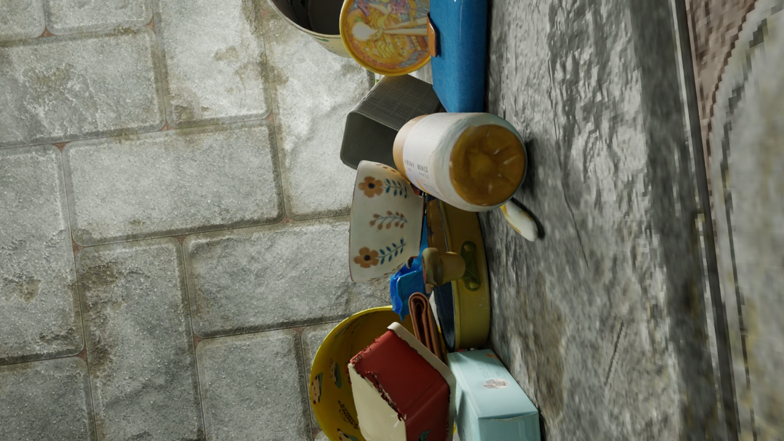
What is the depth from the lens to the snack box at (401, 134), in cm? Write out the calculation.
Opposite edges: (386, 76), (410, 184)
Real size parallel to the image plane: about 17.0 cm
Size in the image = sqrt((410 - 386)^2 + (184 - 76)^2) = 111 px
Focal length: about 560 px
Distance from the camera = focal length * real size / size in the image = 560 * 17.0 / 111 = 85.8 cm
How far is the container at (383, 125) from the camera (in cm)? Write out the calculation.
Opposite edges: (423, 80), (348, 166)
Real size parallel to the image plane: about 14.1 cm
Size in the image = sqrt((423 - 348)^2 + (166 - 80)^2) = 114 px
Distance from the camera = focal length * real size / size in the image = 560 * 14.1 / 114 = 69.3 cm
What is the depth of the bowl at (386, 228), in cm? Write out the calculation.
Opposite edges: (374, 161), (366, 282)
Real size parallel to the image plane: about 11.2 cm
Size in the image = sqrt((374 - 366)^2 + (282 - 161)^2) = 121 px
Distance from the camera = focal length * real size / size in the image = 560 * 11.2 / 121 = 51.8 cm
